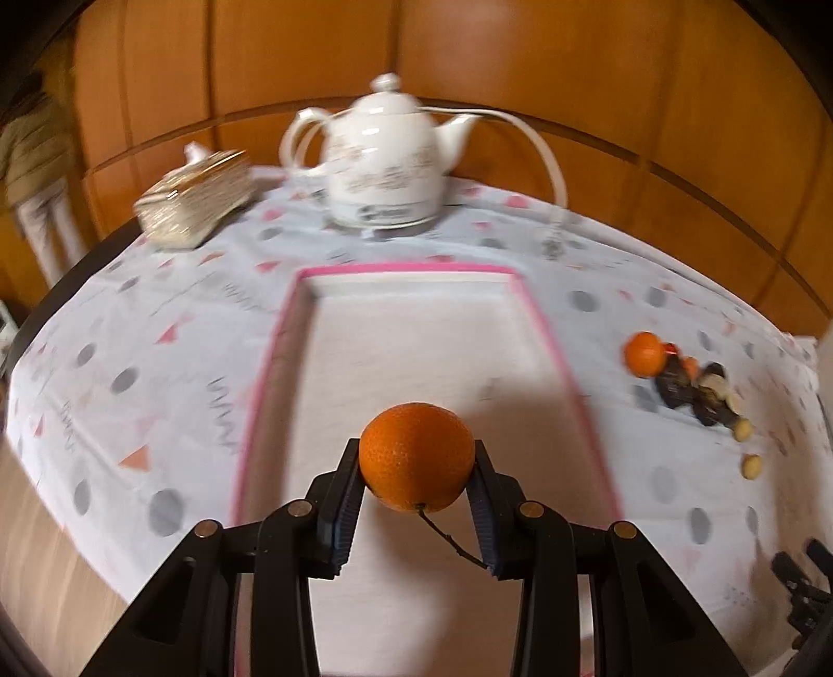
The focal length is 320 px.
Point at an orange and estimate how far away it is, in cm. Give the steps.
Location: (417, 447)
Edges: (358, 457), (474, 457)
Size in the image = 474 - 358 = 116 px
True size ≈ 3.6 cm
Distance = focal length · true size / size in the image = 320 · 3.6 / 116 = 9.9 cm
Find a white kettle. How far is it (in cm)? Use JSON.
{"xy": [386, 156], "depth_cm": 27.9}
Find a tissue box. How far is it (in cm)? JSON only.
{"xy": [177, 212], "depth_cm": 29.3}
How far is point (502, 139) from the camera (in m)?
0.360
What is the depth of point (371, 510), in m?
0.154
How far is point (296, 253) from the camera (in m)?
0.317
